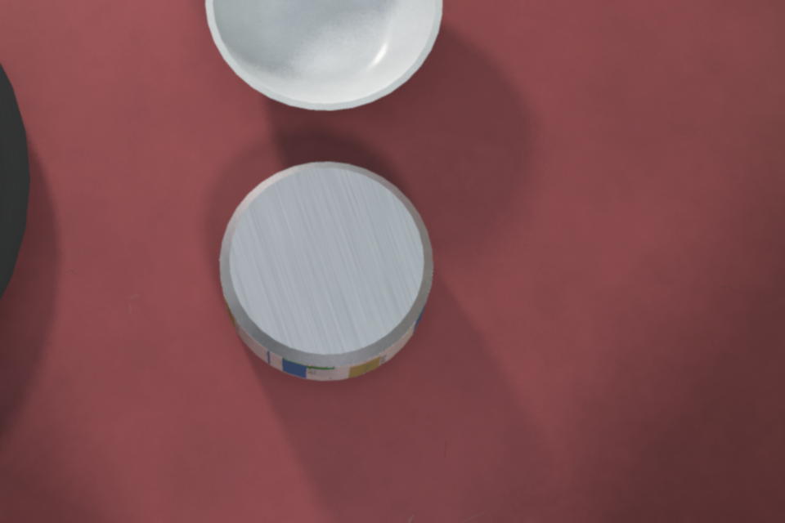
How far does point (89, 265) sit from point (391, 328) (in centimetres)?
13.2

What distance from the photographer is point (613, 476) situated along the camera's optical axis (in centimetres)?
67.2

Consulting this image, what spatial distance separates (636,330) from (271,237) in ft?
0.520

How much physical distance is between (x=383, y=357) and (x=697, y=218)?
15.2cm

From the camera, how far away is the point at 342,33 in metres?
0.714

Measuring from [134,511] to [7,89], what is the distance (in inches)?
7.19

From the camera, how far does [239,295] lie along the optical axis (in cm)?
64.7

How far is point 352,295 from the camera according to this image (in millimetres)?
650

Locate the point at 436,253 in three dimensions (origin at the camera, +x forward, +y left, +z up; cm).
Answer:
(69.3, -1.8, 0.3)

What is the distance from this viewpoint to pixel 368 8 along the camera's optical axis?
0.718 m

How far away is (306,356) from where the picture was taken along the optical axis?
25.34 inches

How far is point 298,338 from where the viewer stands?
644 mm

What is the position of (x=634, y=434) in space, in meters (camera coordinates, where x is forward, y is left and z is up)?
(0.677, -0.099, -0.071)

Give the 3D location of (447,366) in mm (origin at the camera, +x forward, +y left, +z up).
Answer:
(680, -23, -43)

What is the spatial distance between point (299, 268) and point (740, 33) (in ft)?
0.756

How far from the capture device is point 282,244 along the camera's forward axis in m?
0.654

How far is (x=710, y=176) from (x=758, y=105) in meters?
0.041

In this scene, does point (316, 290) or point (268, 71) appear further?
point (268, 71)

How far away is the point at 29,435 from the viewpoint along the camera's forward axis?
2.174 feet

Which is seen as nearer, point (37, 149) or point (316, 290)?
point (316, 290)
